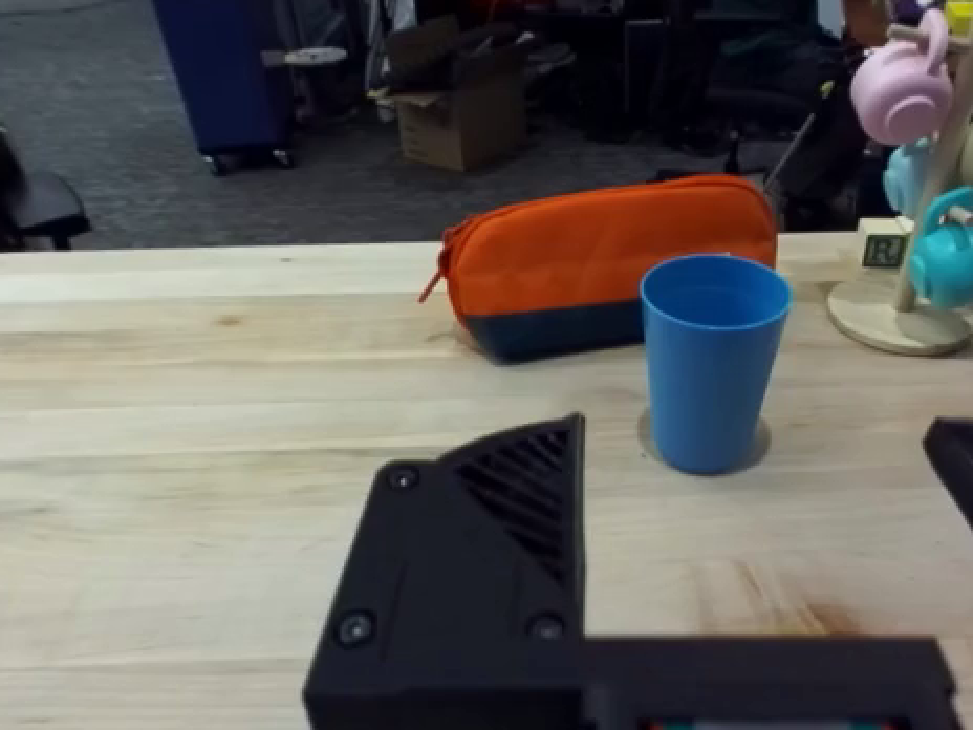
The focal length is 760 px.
Input: Need depth of the orange zip pouch from the camera.
(A) 119 millimeters
(B) 305 millimeters
(C) 488 millimeters
(D) 191 millimeters
Output: (C) 488 millimeters
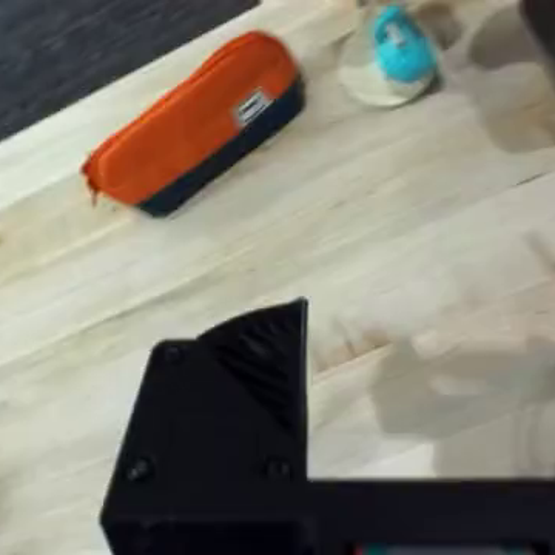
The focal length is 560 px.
Input: Need depth of the orange zip pouch from the camera.
(A) 537 millimeters
(B) 1170 millimeters
Output: (A) 537 millimeters
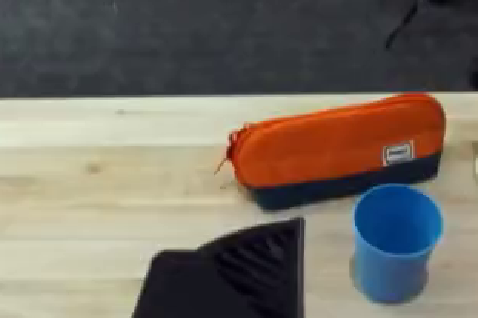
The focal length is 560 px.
Input: Need depth of the orange zip pouch from the camera.
(A) 574 millimeters
(B) 289 millimeters
Output: (A) 574 millimeters
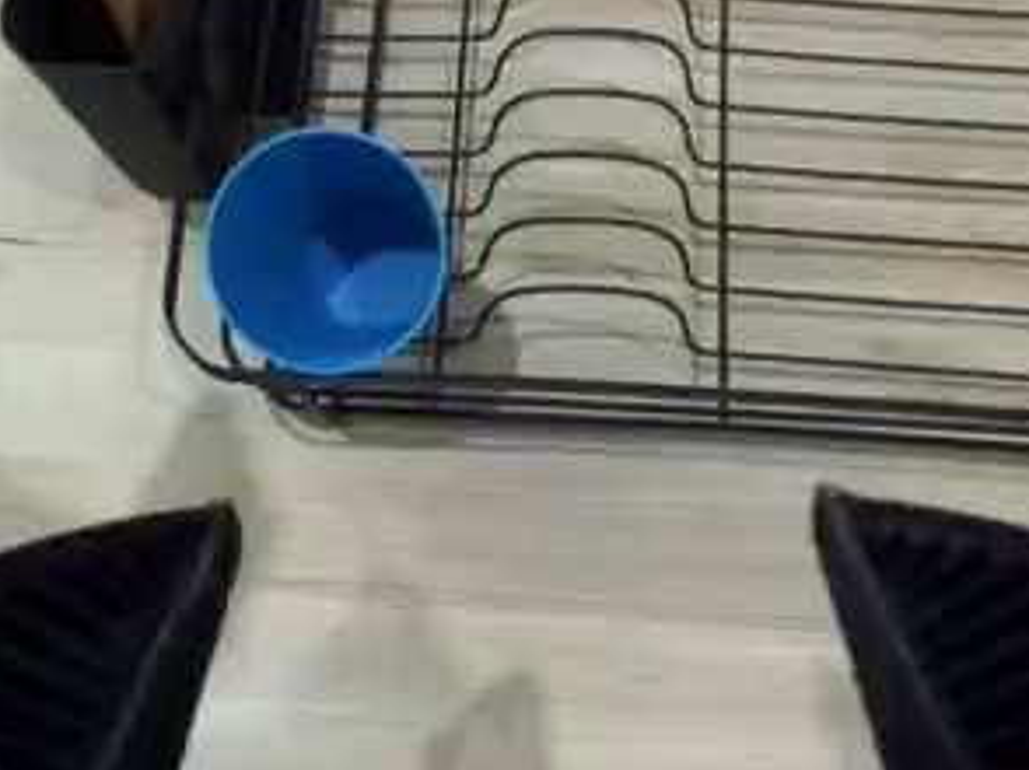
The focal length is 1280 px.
Input: Need depth of the blue cup @ (327, 232) from the camera.
(A) 2114 millimeters
(B) 4518 millimeters
(C) 463 millimeters
(D) 989 millimeters
Output: (C) 463 millimeters
